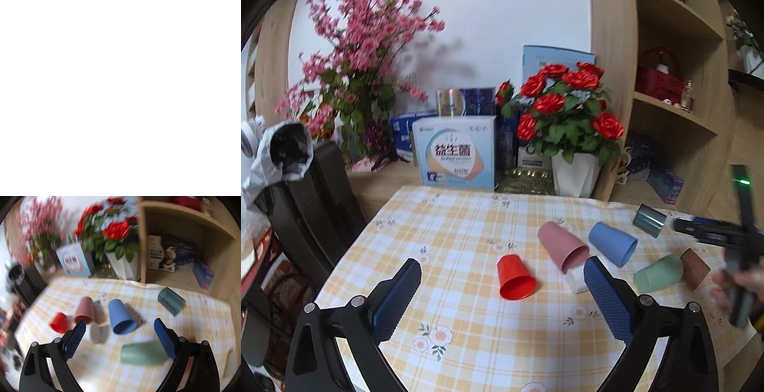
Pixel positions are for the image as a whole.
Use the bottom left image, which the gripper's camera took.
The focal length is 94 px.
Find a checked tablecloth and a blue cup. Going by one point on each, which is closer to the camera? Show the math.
Checked tablecloth: at (105, 369), depth ≈ 20.4 cm
Blue cup: at (120, 316), depth ≈ 25.1 cm
Comparison: 20.4 < 25.1
Closer to the camera: checked tablecloth
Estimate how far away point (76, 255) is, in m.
0.519
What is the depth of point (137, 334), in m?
0.271
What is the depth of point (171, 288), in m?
0.387
